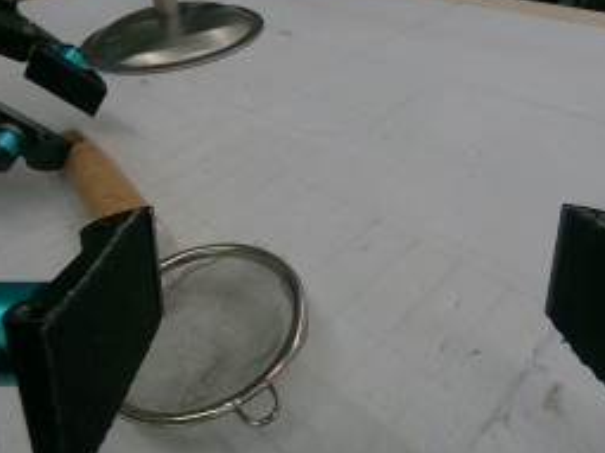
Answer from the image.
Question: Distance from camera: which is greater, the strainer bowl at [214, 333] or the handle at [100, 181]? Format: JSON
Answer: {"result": "handle"}

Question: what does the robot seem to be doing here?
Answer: handling a kitchen strainer

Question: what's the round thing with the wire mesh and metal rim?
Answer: a mesh strainer

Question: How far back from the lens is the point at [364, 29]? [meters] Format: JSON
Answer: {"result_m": 0.392}

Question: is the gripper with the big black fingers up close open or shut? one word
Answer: open

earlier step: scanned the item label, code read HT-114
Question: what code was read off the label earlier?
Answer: the label code was HT-114.

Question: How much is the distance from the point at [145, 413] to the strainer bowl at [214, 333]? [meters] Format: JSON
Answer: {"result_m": 0.042}

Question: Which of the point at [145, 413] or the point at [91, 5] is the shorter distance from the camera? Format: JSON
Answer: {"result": "point at [145, 413]"}

